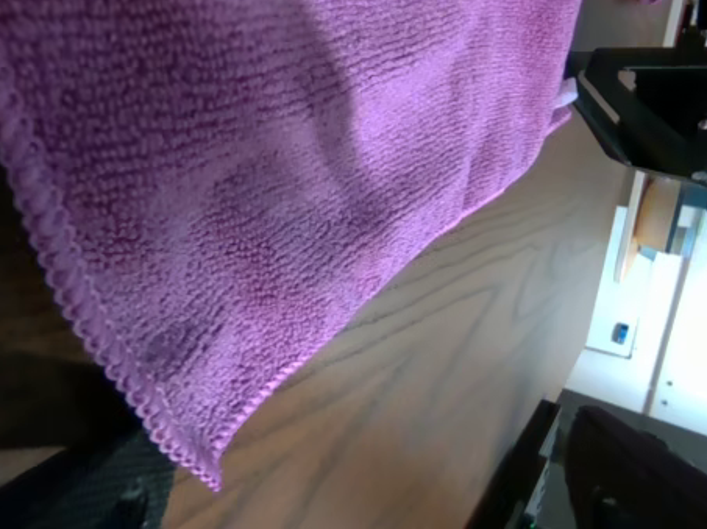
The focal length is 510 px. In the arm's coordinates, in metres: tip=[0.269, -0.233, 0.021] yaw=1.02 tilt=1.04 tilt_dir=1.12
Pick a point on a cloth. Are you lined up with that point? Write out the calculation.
Cloth: pixel (256, 120)
Where the gripper would land if lowered vertically: (253, 383)
Offset right in the image: about 0.006 m
Offset up in the image: about 0.054 m
Image right, in the arm's axes = (cos(yaw), sin(yaw)) = (cos(1.02), sin(1.02)) = (0.523, 0.852)
Image up, in the arm's axes = (-sin(yaw), cos(yaw)) = (-0.852, 0.523)
Move = offset right * image right + offset up * image up = 0.006 * (0.523, 0.852) + 0.054 * (-0.852, 0.523) = (-0.043, 0.033) m
New position = tip + move = (0.269, -0.233) + (-0.043, 0.033) = (0.226, -0.200) m
Length of the move = sqrt((-0.043)^2 + 0.033^2) = 0.054 m
Lined up (within 0.02 m)? 0.054 >= 0.02, so no
